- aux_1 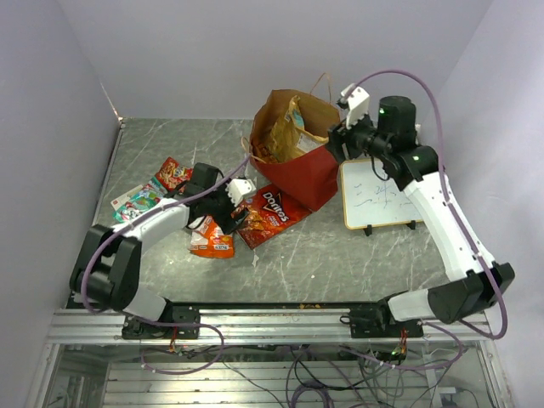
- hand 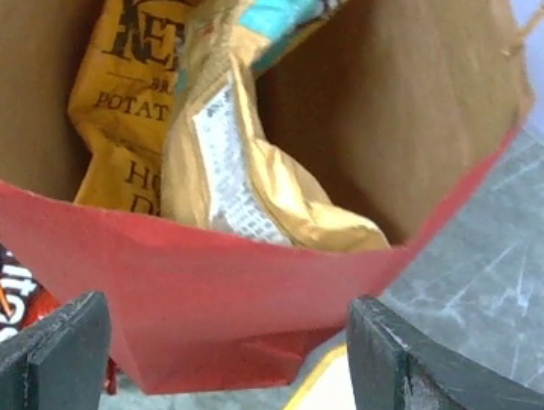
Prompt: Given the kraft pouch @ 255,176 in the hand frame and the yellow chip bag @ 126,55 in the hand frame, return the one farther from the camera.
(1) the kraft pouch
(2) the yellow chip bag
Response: 2

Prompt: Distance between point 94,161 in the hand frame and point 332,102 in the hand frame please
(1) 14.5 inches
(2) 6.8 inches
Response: 2

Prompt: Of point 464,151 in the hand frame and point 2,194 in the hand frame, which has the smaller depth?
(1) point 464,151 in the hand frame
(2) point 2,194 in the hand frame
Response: 2

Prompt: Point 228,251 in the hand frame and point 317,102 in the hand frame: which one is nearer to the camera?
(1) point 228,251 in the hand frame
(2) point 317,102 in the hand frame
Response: 1

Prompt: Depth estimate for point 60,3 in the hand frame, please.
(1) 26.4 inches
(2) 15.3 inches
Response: 2

